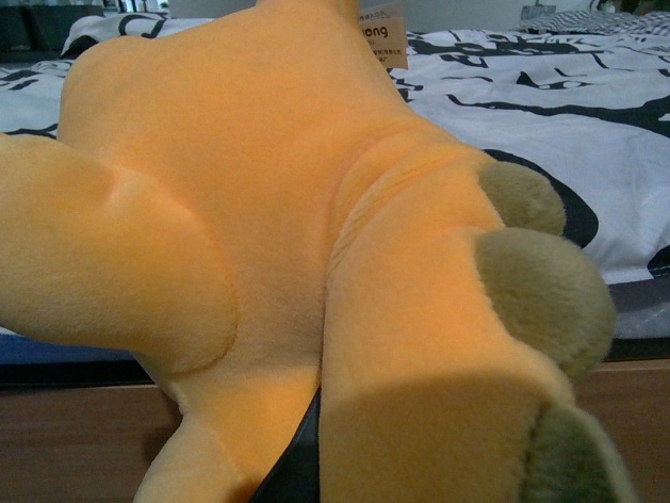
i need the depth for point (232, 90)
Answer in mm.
around 101 millimetres
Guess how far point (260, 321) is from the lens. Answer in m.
around 0.093 metres
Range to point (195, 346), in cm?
around 9.2 centimetres
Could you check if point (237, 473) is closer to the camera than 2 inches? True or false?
false
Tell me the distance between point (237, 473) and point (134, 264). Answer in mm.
around 50 millimetres
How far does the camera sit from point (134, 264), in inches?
around 3.3 inches
